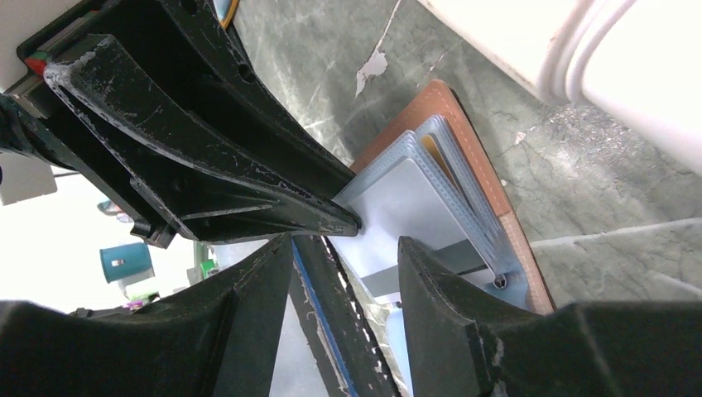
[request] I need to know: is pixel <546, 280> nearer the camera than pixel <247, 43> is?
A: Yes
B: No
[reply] A
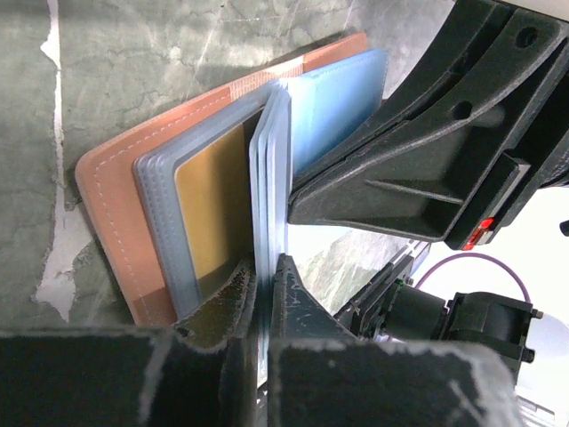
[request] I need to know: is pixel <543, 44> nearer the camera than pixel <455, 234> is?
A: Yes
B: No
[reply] A
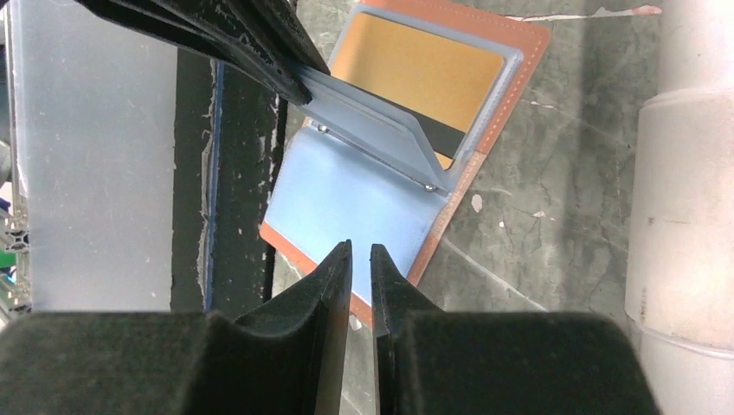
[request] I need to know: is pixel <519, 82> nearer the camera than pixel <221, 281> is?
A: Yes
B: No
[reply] A
